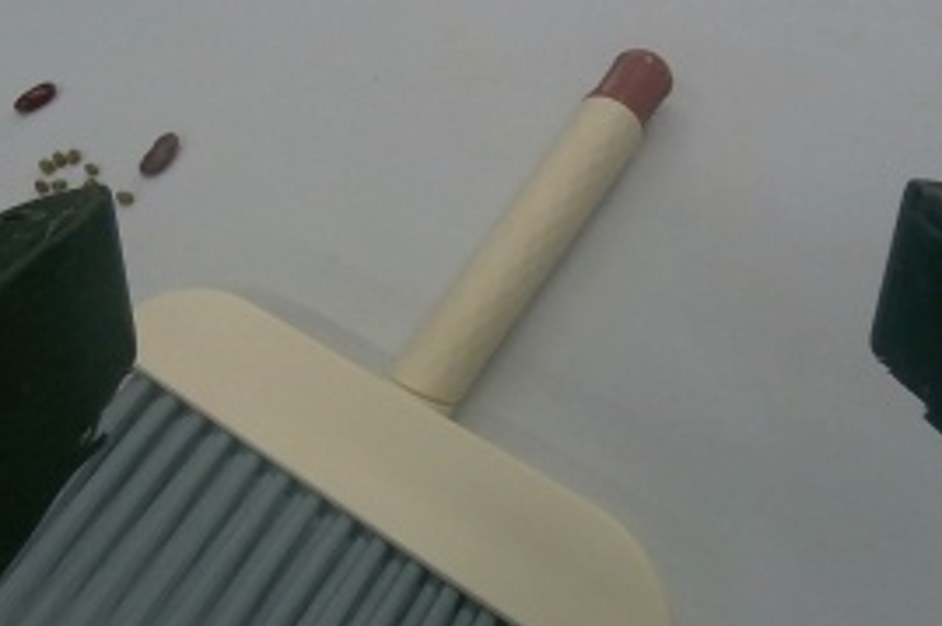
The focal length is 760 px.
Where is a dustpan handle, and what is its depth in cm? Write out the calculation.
Pixel: (492, 292)
Endpoints: (509, 207), (566, 248)
Apparent span = sqrt((566 - 509)^2 + (248 - 207)^2) = 70 px
Physical span: about 2.1 cm
Distance from the camera = focal length * physical span / apparent span = 760 * 2.1 / 70 = 22.8 cm
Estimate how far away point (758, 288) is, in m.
0.223
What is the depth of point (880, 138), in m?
0.253
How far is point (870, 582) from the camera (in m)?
0.175
